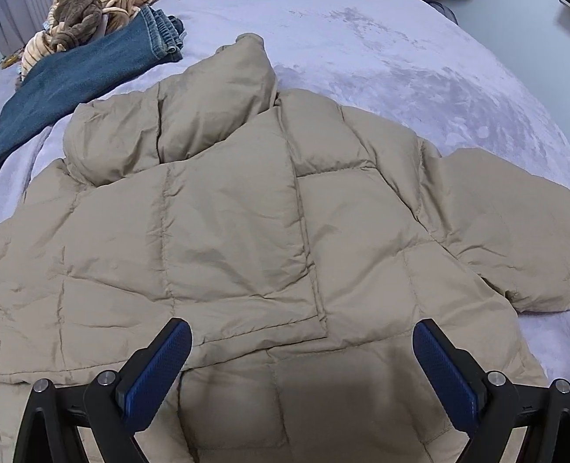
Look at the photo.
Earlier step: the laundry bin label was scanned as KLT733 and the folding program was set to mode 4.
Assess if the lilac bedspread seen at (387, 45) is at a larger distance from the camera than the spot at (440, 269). yep
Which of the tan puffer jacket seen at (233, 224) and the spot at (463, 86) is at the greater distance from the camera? spot at (463, 86)
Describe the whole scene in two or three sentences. A beige puffer jacket lies on a pale lilac cloth, with one sleeve stretched out to the right and part of the garment folded over on the left. Some blue denim and a striped brown and cream fabric item sit at the upper left. Two dark gripper fingers reach in from the bottom of the view.
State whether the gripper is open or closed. The gripper is open, with a wide gap between its two fingers.
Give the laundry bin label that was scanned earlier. KLT733
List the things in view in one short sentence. A beige puffer jacket, a pale lilac cloth, a blue denim item, a striped fabric item and two dark gripper fingers are in view.
